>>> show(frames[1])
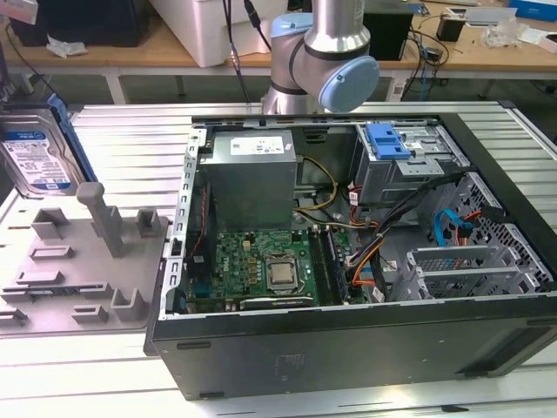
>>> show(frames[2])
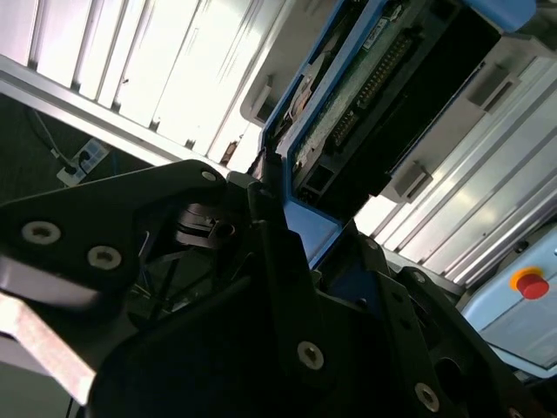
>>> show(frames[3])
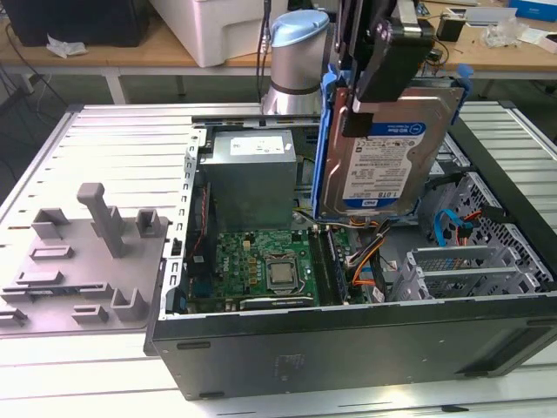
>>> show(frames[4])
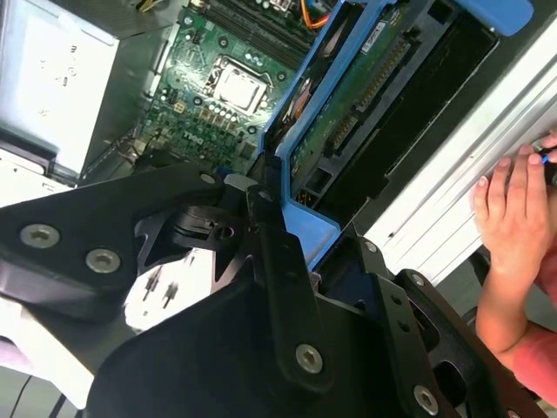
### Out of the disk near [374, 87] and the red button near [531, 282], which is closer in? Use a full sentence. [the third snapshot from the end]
Between the disk near [374, 87] and the red button near [531, 282], the one that comes first in depth is the disk.

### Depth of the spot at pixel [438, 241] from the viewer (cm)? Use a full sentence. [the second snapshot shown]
The distance between the lens and the spot at pixel [438, 241] is 42.2 centimetres.

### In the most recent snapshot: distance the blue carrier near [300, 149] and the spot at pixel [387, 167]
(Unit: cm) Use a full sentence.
Taking depth into account, the blue carrier near [300, 149] and the spot at pixel [387, 167] are 4.0 centimetres apart.

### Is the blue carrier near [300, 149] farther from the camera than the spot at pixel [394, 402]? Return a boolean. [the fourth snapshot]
true

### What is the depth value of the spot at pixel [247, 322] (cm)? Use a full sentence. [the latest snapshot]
The spot at pixel [247, 322] sits 7.6 centimetres from the camera.

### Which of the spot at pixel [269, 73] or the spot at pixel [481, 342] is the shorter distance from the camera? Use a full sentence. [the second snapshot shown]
The spot at pixel [269, 73] and the spot at pixel [481, 342] differ in depth, and the closer of them is the spot at pixel [481, 342].

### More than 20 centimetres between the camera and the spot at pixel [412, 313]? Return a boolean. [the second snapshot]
false

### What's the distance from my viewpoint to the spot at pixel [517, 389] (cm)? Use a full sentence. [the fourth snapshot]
The photo places the spot at pixel [517, 389] at a depth of 8.8 centimetres.

